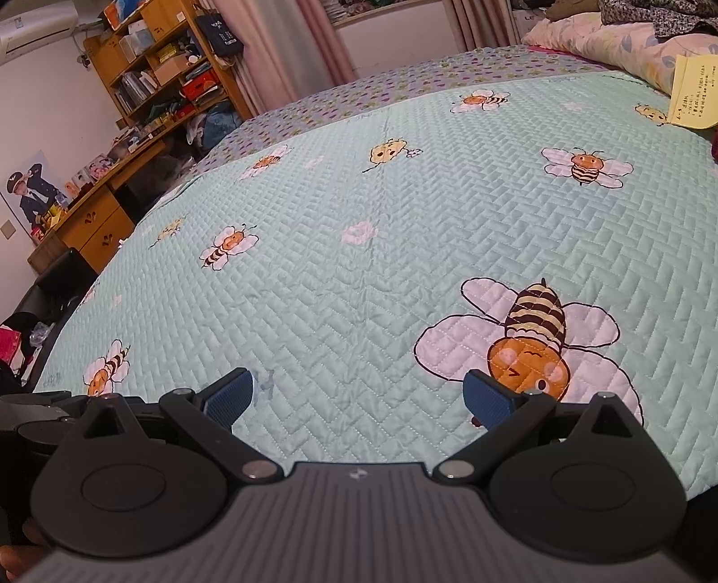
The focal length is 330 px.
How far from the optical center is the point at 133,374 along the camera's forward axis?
0.398m

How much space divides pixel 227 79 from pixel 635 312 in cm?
257.3

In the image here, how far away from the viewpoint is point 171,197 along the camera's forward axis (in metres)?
1.016

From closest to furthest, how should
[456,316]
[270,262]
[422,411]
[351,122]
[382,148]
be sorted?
[422,411] → [456,316] → [270,262] → [382,148] → [351,122]

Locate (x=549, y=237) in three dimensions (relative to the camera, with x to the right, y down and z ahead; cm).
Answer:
(19.8, -5.9, 30.9)

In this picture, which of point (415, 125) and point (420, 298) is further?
point (415, 125)

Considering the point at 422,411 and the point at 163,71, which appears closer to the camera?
the point at 422,411

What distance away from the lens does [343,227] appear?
457 millimetres

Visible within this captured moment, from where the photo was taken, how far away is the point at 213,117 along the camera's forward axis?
6.761ft

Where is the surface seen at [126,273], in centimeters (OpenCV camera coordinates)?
(-59.3, -4.9, 70.2)

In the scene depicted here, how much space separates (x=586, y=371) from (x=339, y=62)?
256.8cm

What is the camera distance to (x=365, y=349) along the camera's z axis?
11.77 inches

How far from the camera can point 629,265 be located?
0.242 m

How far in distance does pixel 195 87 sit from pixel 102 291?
194.7 centimetres

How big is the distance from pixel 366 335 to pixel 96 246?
5.524 ft

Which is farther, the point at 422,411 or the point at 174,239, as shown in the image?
the point at 174,239

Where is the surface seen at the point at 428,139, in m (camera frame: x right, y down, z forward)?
(0.129, -0.291, 0.581)

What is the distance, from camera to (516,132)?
495 mm

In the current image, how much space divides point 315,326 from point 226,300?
0.167 metres

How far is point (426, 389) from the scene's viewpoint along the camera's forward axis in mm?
250

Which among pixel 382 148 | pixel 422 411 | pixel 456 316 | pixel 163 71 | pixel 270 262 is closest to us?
pixel 422 411

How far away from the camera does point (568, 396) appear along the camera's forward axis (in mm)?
202

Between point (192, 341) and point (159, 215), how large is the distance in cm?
77.0
